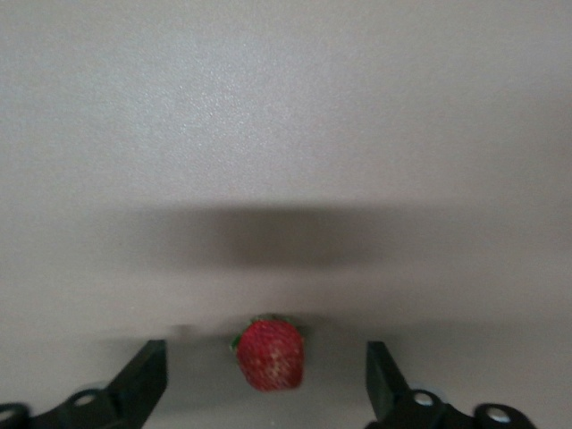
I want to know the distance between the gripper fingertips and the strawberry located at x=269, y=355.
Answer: ~1.2cm
